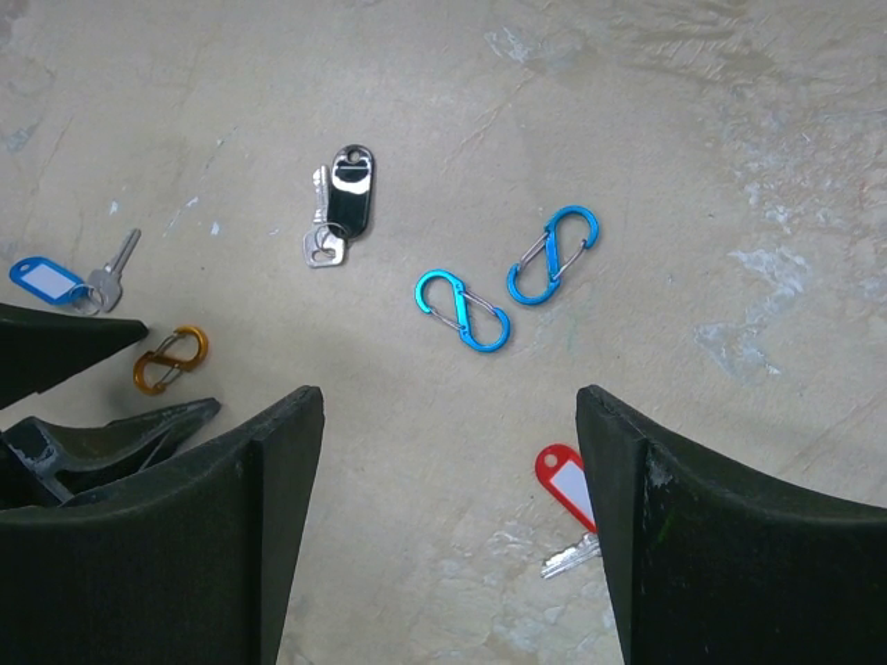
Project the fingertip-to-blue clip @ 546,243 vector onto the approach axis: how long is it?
Roughly 11.0 centimetres
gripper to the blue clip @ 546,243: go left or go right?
Right
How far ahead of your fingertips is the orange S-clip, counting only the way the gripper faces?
Roughly 10.3 centimetres
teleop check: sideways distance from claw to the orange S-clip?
16.7 centimetres to the left
